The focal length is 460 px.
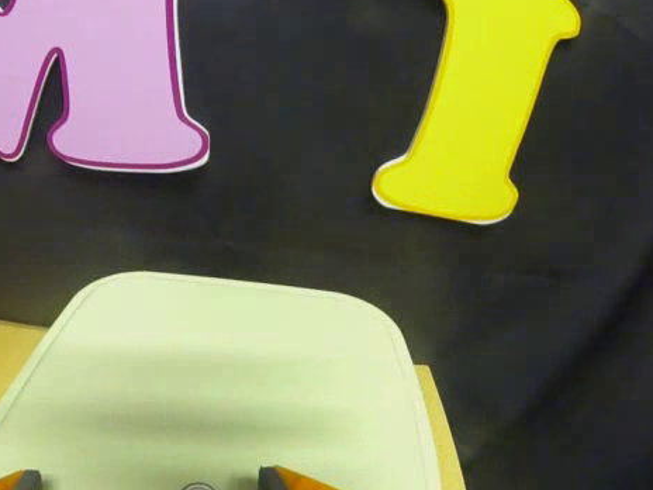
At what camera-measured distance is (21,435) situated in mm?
139

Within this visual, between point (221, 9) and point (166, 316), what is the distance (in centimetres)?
26.1

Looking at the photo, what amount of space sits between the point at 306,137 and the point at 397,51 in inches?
4.66

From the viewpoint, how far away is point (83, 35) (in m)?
0.29

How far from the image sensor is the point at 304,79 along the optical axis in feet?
1.14

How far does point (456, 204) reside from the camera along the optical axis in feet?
1.43

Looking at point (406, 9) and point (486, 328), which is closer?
point (406, 9)

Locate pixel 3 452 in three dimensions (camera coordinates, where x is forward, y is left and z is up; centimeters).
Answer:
(12.8, 12.2, -9.6)

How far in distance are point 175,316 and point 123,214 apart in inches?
8.47

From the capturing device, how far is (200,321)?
24.1 cm

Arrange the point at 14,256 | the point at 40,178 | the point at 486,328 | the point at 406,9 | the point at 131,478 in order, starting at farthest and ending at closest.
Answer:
the point at 486,328 > the point at 14,256 > the point at 40,178 > the point at 406,9 > the point at 131,478

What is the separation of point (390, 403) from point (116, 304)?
166 millimetres

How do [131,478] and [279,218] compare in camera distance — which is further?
[279,218]

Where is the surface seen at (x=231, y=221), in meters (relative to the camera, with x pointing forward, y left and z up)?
(0.426, 0.090, 0.025)

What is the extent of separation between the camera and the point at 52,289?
0.48 m

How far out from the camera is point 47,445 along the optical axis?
0.14m

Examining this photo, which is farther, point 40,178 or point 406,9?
point 40,178

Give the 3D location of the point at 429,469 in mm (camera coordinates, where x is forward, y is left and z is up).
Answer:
(177, -56, -106)

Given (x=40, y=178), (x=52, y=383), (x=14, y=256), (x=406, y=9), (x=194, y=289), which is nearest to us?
(x=52, y=383)

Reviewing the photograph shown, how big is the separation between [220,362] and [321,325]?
0.07m

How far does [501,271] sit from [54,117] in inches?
19.46

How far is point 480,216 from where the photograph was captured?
44.8cm

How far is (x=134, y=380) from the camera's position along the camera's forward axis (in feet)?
0.62
